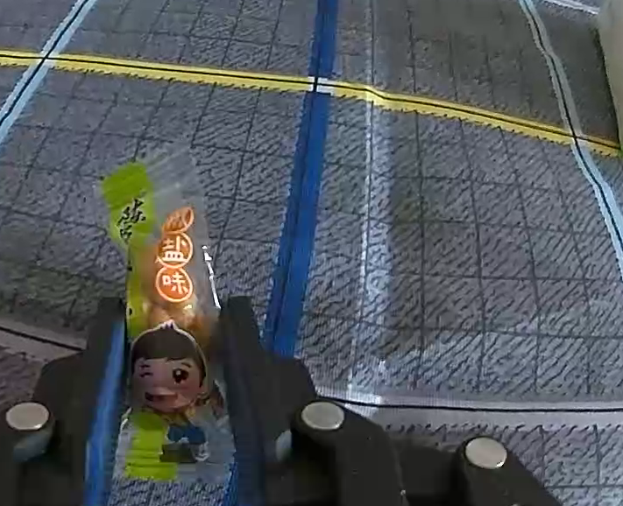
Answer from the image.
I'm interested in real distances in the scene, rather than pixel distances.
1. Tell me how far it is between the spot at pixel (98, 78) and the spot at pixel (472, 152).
approximately 13.4 centimeters
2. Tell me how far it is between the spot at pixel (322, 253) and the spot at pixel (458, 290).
approximately 3.9 centimeters
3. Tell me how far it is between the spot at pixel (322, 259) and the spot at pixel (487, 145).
approximately 7.6 centimeters
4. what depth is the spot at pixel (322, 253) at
approximately 14.7 centimeters
